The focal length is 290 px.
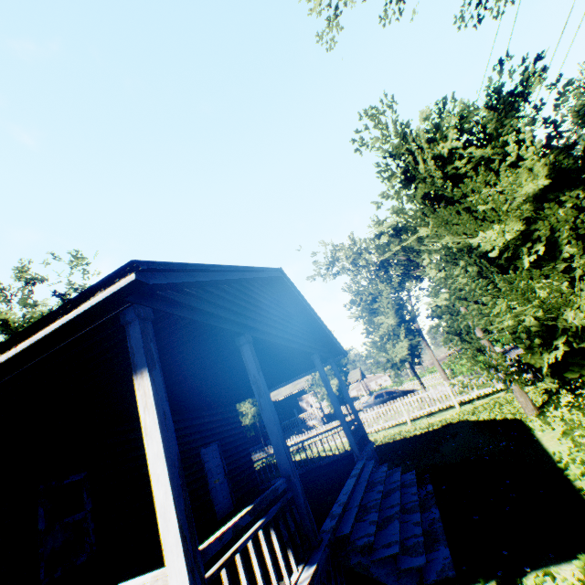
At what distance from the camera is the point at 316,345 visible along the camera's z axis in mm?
10797

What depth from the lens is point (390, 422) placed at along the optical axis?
16.8 metres

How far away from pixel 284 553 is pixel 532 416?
9474 mm

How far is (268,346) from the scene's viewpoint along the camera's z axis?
692 centimetres

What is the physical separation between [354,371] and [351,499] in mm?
58414

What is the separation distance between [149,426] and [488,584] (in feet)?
15.3

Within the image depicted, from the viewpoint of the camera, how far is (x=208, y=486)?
9609mm

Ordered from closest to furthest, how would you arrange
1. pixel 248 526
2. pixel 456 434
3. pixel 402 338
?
pixel 248 526
pixel 456 434
pixel 402 338

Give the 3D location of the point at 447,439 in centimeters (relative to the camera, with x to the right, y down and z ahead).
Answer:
(581, 551, 1098)

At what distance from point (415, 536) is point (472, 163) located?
603 cm

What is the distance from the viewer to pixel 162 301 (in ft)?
12.2

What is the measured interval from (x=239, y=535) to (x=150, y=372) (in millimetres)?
6215

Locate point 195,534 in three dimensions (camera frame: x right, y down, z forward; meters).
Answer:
(-0.85, 2.11, 2.55)

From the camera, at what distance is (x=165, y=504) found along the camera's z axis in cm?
253

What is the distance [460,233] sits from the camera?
172 inches

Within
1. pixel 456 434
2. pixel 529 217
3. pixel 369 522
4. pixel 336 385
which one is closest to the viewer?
pixel 529 217

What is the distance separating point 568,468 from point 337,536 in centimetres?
471

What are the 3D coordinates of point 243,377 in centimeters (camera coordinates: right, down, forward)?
(-147, 255, 882)

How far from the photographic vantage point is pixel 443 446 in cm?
1038

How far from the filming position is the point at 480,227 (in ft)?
14.1

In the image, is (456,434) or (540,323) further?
(456,434)

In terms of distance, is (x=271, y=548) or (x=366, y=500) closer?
(x=271, y=548)

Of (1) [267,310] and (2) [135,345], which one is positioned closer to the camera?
(2) [135,345]
